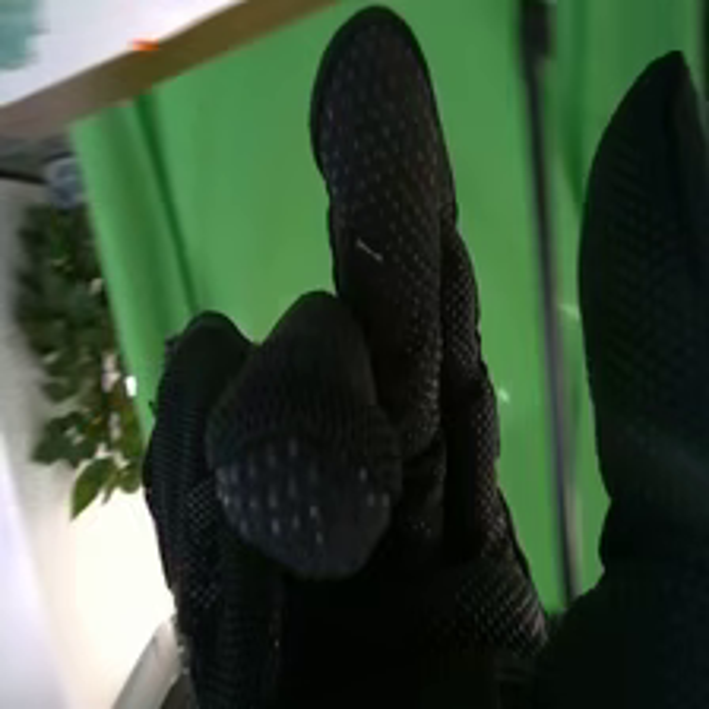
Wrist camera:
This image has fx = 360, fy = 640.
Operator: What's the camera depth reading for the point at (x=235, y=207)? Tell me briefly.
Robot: About 4.0 feet from the camera.
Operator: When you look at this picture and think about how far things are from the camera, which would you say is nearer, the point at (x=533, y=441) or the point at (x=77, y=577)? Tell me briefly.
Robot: Closer: the point at (x=533, y=441)
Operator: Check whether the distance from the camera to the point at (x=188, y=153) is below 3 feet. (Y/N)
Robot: N
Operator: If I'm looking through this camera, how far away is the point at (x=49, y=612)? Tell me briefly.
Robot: Somewhere near 7.5 feet.
